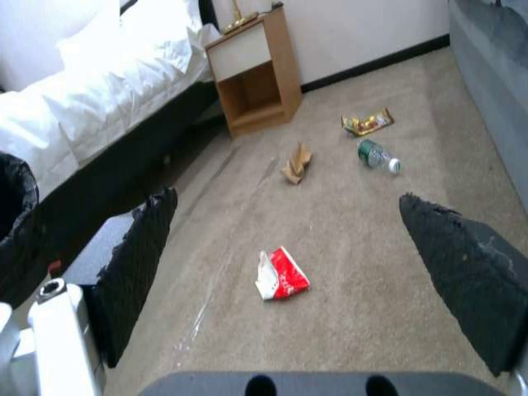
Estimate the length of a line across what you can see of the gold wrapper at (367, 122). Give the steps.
True span: about 19.7 cm
Edges: (343, 127), (392, 118)
Span in pixels = sqrt((392 - 343)^2 + (127 - 118)^2) = 50 px
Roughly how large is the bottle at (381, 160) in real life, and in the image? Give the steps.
True span: about 15.0 cm
Edges: (358, 146), (399, 171)
Span in pixels = sqrt((399 - 358)^2 + (171 - 146)^2) = 48 px
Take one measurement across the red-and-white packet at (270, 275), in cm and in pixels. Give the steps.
True span: about 11.6 cm
Edges: (255, 282), (296, 264)
Span in pixels = sqrt((296 - 255)^2 + (282 - 264)^2) = 45 px
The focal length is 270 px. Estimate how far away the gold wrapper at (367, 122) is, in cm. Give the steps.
Distance from the camera = focal length * true span / span in pixels = 270 * 19.7 / 50 = 106.4 cm
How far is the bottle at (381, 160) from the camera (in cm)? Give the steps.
Distance from the camera = focal length * true span / span in pixels = 270 * 15.0 / 48 = 84.4 cm
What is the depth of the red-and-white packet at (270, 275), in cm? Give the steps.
Distance from the camera = focal length * true span / span in pixels = 270 * 11.6 / 45 = 69.6 cm
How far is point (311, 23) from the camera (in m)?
1.631
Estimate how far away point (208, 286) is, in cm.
78.3
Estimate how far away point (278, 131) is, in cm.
148.8
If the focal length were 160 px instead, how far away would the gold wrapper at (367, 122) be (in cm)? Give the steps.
Distance from the camera = focal length * true span / span in pixels = 160 * 19.7 / 50 = 63.0 cm
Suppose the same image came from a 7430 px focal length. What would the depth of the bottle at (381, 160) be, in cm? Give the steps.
Distance from the camera = focal length * true span / span in pixels = 7430 * 15.0 / 48 = 2321.9 cm
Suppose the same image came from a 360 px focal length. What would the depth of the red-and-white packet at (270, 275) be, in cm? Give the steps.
Distance from the camera = focal length * true span / span in pixels = 360 * 11.6 / 45 = 92.8 cm
